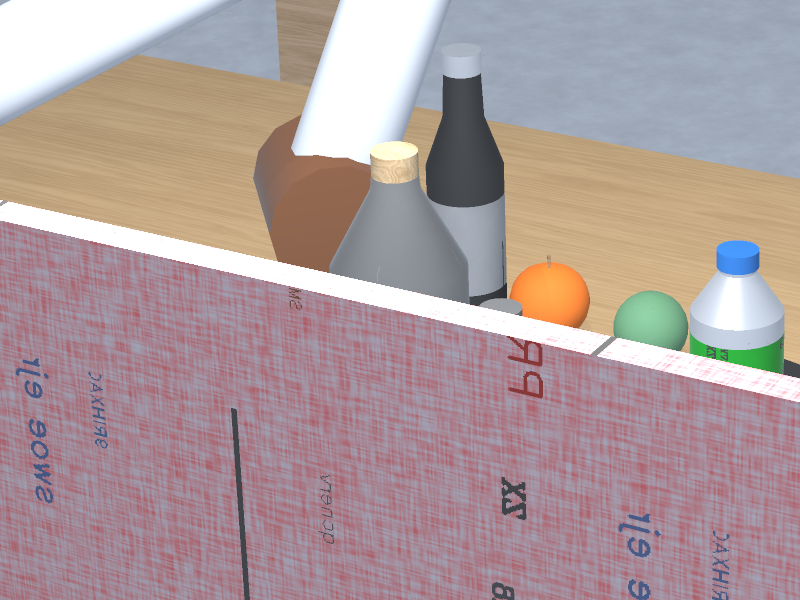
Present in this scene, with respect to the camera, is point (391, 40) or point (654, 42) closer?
point (391, 40)

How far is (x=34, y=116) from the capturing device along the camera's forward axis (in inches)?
107.61

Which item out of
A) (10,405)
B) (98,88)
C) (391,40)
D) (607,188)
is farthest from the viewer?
(98,88)

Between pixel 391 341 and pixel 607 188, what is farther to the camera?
pixel 607 188

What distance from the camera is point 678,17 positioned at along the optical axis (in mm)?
4970

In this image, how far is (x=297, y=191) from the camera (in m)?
2.043

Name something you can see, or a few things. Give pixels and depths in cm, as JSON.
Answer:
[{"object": "bottle", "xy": [469, 174], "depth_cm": 221.0}]

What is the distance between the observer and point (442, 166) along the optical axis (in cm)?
221.5

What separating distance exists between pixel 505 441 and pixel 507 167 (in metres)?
1.278

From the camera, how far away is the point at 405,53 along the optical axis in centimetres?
203.0

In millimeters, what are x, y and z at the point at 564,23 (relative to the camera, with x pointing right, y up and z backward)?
(279, 470, -4965)

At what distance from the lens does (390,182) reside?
181.1cm

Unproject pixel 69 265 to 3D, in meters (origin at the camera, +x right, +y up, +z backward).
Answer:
(-0.160, 0.017, -1.416)

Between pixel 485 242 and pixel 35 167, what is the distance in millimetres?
555

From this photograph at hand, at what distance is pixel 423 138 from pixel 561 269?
42.8cm

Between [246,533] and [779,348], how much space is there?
2.368 ft

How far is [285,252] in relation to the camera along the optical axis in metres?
2.061

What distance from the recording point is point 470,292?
2251 mm
